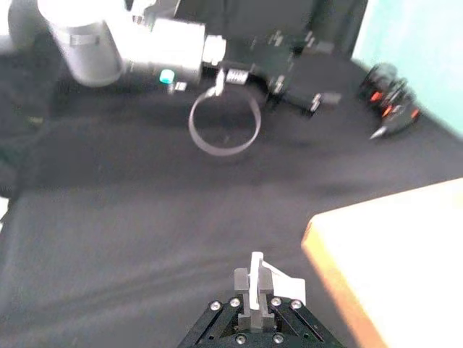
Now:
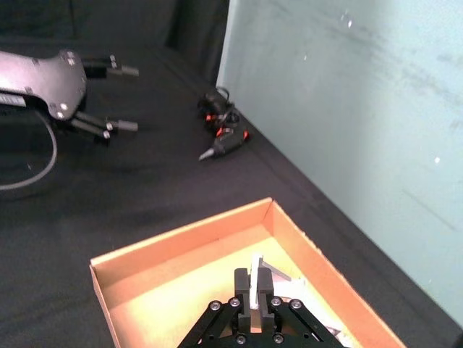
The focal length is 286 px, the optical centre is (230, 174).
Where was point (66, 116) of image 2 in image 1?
[281, 90]
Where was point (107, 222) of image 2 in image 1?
[297, 191]
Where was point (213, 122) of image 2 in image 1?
[379, 101]
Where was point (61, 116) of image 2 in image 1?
[277, 89]
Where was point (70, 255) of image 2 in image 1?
[274, 215]
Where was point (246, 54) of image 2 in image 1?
[389, 31]
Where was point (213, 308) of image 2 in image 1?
on the gripper
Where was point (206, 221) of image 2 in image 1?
[404, 195]
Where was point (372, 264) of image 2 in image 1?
out of view
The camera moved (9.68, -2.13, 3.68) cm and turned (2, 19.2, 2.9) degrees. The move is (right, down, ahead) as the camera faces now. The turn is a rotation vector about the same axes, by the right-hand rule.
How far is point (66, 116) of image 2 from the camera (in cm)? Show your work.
Same point in image 1: (281, 90)
Lens distortion: small
With the camera's turn undone = (281, 90) rotated by (-2, -19.2, -2.9) degrees = (180, 101)
Parallax in x = 180 - 66 = 114 px
Pixels from centre = 180 - 230 = -50 px
Depth = (focal length * move right - pixels from centre * move ahead) / parallax = (286 * 9.68 - (-50) * 3.68) / 114 = (2768.48 - (-184)) / 114 = 2952.48 / 114 = 25.9 cm
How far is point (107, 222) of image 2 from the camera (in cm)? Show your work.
Same point in image 1: (297, 191)
Lens distortion: small
With the camera's turn undone = (297, 191) rotated by (-2, -19.2, -2.9) degrees = (201, 200)
Parallax in x = 201 - 107 = 94 px
Pixels from centre = 201 - 230 = -29 px
Depth = (focal length * move right - pixels from centre * move ahead) / parallax = (286 * 9.68 - (-29) * 3.68) / 94 = (2768.48 - (-106.72)) / 94 = 2875.2 / 94 = 30.6 cm
